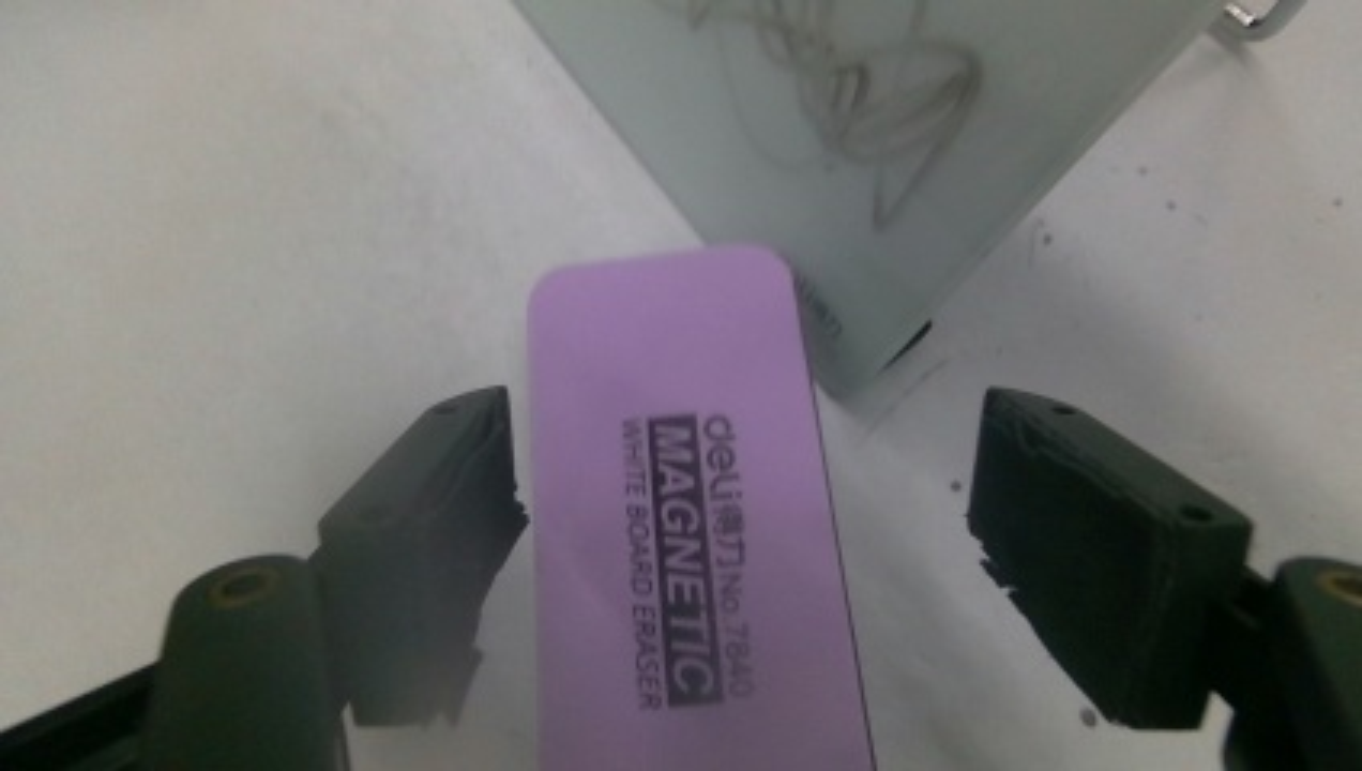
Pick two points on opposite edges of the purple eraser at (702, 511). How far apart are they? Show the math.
Actual size ≈ 4.8 cm
Endpoints: (537, 516), (829, 508)
Apparent size = √((829 − 537)² + (516 − 508)²) = 292 px
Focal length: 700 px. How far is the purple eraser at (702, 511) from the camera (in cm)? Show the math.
Distance = focal length × actual size ÷ apparent size = 700 × 4.8 ÷ 292 = 11.5 cm
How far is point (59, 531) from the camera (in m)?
0.15
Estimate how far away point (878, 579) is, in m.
0.14
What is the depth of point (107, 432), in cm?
15.7
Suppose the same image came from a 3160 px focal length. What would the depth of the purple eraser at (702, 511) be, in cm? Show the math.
Distance = focal length × actual size ÷ apparent size = 3160 × 4.8 ÷ 292 = 51.9 cm
